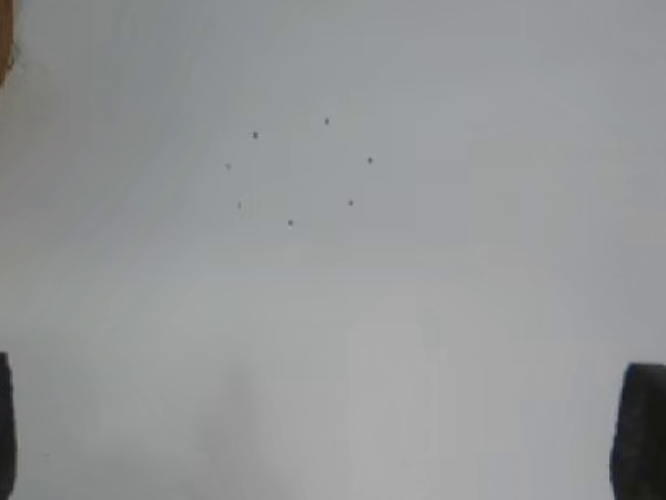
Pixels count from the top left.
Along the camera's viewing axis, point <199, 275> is 44 cm out.
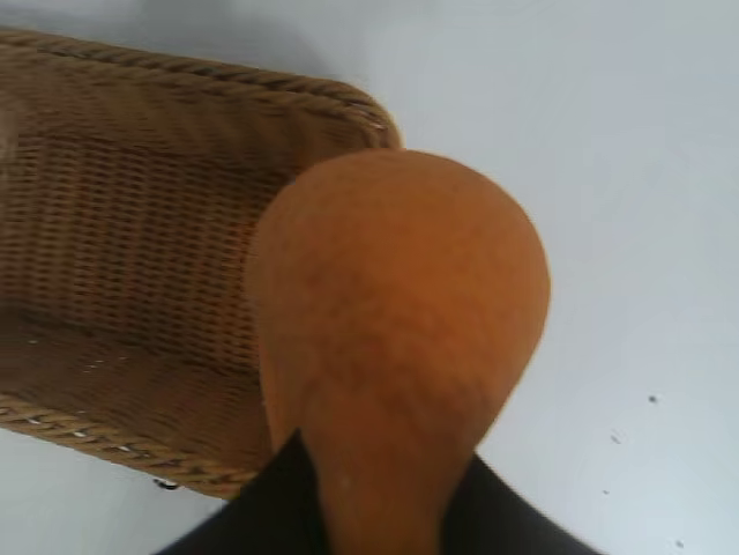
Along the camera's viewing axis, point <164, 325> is 34 cm out.
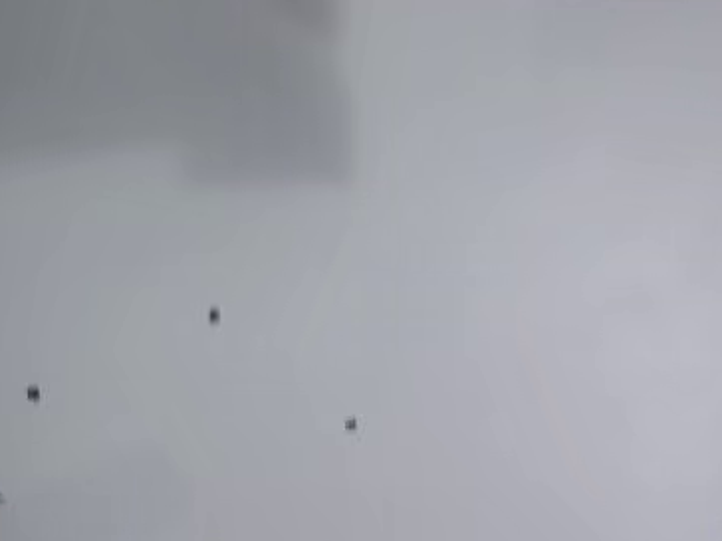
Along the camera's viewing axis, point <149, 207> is 24 cm out.
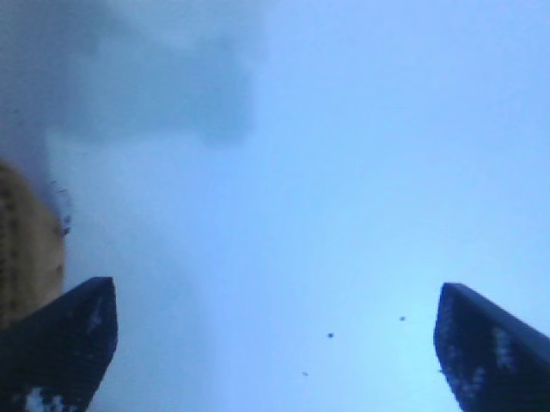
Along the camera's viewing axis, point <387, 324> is 28 cm out.
